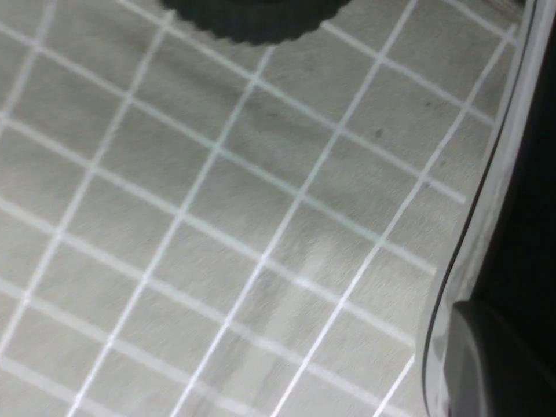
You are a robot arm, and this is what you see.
[INFO] the spot at pixel (15,311) distance from viewpoint: 10.9 inches
[INFO] depth of the spot at pixel (101,26): 10.1 inches
[INFO] the spot at pixel (252,255) distance from viewpoint: 10.7 inches
[INFO] depth to the spot at pixel (116,221): 10.6 inches
[INFO] the spot at pixel (317,370) observed depth: 11.0 inches
